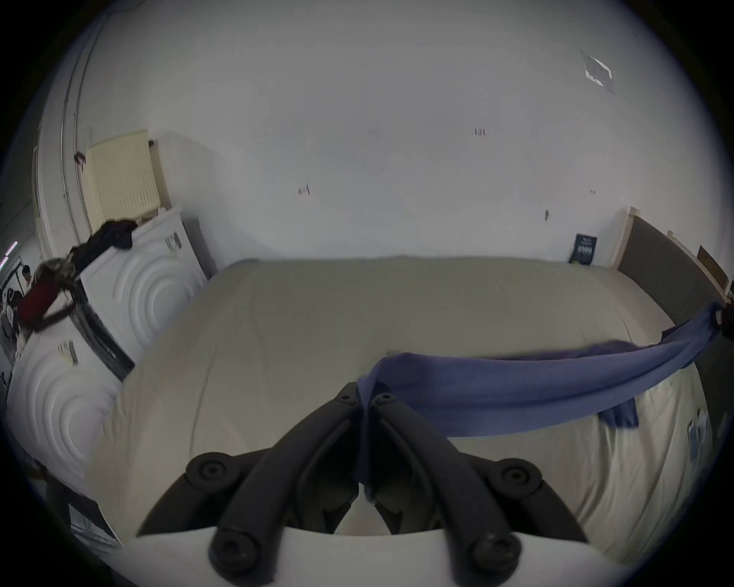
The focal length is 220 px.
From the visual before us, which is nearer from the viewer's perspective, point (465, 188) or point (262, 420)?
point (262, 420)

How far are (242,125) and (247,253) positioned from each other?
58.8 centimetres

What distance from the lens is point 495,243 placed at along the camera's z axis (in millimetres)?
763

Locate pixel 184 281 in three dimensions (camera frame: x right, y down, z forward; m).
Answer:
(-0.821, -0.061, 0.743)

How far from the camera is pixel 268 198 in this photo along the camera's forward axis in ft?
2.511

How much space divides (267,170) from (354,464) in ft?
3.002

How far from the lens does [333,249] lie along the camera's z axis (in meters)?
0.873

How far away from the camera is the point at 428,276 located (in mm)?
647

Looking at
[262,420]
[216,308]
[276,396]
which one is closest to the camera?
[262,420]

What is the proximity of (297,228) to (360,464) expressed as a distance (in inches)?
34.43

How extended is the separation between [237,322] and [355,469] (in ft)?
1.876

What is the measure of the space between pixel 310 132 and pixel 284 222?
374mm

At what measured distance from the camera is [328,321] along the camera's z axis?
1.690 feet

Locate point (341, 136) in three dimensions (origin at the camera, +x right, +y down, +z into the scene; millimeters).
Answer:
(-88, -538, 608)

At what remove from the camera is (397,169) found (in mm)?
659

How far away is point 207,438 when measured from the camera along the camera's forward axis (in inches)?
10.62

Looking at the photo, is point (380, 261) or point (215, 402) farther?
point (380, 261)

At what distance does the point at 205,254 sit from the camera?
0.961 metres

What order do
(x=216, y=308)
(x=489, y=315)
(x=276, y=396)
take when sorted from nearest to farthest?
(x=276, y=396), (x=489, y=315), (x=216, y=308)

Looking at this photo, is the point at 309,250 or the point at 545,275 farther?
the point at 309,250

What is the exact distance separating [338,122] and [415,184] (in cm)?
34.8

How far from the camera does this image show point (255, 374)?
0.395 metres

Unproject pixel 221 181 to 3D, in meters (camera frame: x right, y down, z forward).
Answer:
(-0.633, -0.492, 0.721)
